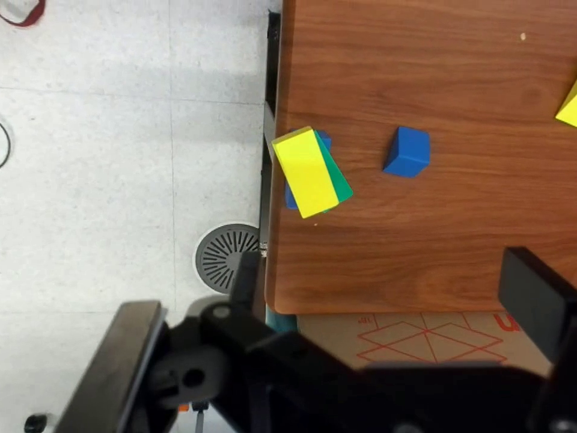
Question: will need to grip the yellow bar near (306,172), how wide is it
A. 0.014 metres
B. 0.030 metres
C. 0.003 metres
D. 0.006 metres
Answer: B. 0.030 metres

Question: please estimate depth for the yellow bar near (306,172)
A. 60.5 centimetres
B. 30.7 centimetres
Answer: B. 30.7 centimetres

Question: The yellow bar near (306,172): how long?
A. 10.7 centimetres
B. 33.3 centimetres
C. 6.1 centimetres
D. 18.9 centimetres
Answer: C. 6.1 centimetres

